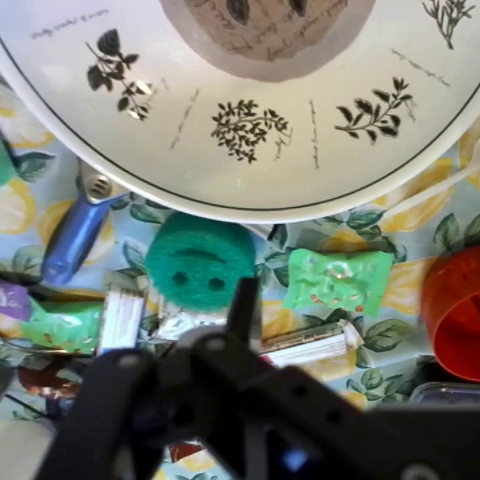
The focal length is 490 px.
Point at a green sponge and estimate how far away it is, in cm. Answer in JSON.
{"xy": [199, 259], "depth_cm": 43.0}
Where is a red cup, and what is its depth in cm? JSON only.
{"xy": [475, 285], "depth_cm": 41.2}
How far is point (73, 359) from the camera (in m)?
0.552
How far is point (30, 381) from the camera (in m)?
0.541
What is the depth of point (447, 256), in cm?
46.4
